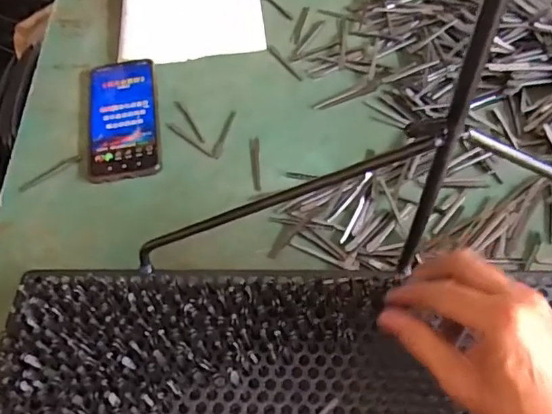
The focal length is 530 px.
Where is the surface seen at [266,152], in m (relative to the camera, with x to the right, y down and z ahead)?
(-0.010, -0.058, 0.568)

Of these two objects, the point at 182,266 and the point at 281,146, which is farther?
the point at 281,146

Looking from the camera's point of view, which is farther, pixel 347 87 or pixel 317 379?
pixel 347 87

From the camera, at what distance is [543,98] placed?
56.0cm

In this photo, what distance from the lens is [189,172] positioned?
1.853 feet

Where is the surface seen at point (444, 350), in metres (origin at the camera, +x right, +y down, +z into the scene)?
(0.098, 0.083, 0.308)

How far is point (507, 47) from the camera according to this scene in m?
0.593

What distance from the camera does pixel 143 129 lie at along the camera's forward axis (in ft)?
1.903

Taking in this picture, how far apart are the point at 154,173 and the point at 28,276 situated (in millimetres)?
174

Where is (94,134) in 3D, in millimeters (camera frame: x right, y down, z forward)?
(-197, -79, 578)

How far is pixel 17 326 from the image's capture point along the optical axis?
0.393 meters

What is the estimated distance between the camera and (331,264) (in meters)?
0.489

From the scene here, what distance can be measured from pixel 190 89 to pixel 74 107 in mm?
134

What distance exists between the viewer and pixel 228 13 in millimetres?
685

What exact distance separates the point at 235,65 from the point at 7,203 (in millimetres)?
297

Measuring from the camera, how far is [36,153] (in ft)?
1.885

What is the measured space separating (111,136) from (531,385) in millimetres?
463

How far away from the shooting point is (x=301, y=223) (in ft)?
1.688

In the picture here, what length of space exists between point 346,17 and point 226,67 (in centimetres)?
16.4

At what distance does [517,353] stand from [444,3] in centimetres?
50.3

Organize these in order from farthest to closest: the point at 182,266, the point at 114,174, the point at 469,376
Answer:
the point at 114,174 > the point at 182,266 > the point at 469,376

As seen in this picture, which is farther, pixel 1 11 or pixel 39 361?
pixel 1 11

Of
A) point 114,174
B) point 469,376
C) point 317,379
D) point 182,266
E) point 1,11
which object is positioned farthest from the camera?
point 1,11
